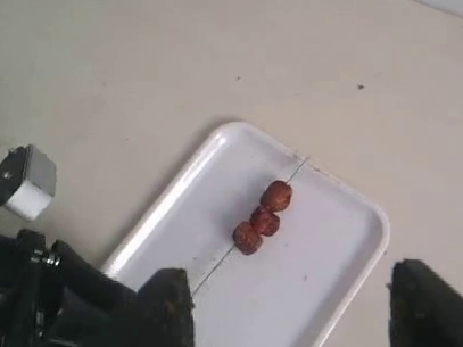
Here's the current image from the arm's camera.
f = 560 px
1. Along the line the hand is pointing, how far ahead of the fingertips does the tray located at 306,297 lie? [inches] Digits only.
11.6
2. Need the left-right offset of the tray located at 306,297 wrt the fingertips. [inches] Digits only. Positive means right.
0.9
